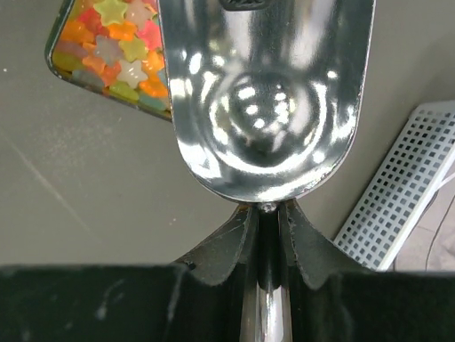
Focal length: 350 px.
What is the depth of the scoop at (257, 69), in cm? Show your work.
True size ≈ 6.0 cm
Edges: (166, 69), (364, 69)
Size in the image = 364 − 166 = 198 px
Depth = focal length × true size ÷ size in the image = 350 × 6.0 ÷ 198 = 10.6 cm
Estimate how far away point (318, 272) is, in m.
0.070
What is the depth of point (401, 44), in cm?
41.9
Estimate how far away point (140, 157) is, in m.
0.296
